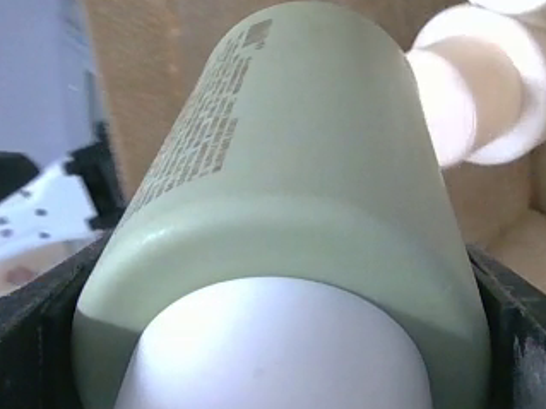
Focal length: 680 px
<question>In the actual world, the point at column 495, row 243 is how far from the point at column 207, row 151 in centimeters? Just the number.</question>
<answer>29.4</answer>
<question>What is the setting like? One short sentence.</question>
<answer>The background is a blurry brown surface, possibly wood or cardboard, with a bluish-grey area to the left.</answer>
<question>Camera-to-bottle near column 291, row 190 range in centimeters? Just the number.</question>
<answer>9.8</answer>
<question>How far away does the point at column 160, row 355 sit from the point where this was shot in centimeters? Just the number.</question>
<answer>9.3</answer>
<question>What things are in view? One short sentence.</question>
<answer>A pale green container with a white end, some white and beige cylindrical items, a brown surface and dark gripper parts are in view.</answer>
<question>Farther one, the point at column 495, row 243 or the point at column 207, row 151?</question>
<answer>point at column 495, row 243</answer>
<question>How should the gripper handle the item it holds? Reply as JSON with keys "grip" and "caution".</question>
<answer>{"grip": "hold it firmly around its sides", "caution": "avoid squeezing too hard and keep it steady"}</answer>
